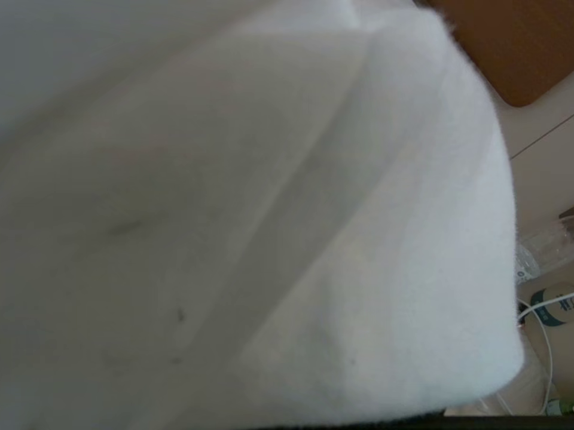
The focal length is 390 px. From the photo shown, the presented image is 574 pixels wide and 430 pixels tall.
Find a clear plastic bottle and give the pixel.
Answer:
(569, 239)

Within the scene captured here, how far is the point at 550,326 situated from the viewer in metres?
0.801

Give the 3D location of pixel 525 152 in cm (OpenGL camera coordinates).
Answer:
(47.2, 12.4, -76.3)

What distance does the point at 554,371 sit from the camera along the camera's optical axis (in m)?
0.812

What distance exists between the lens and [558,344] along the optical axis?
799 millimetres

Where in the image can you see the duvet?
[211,239]

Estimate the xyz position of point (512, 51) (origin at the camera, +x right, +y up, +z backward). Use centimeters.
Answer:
(42.3, 30.8, -72.3)

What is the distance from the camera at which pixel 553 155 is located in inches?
28.83

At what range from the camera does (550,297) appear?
788mm

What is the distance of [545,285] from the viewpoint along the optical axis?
2.598 feet

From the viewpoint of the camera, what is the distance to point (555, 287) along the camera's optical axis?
0.779 m

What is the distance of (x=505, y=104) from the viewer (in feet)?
2.538
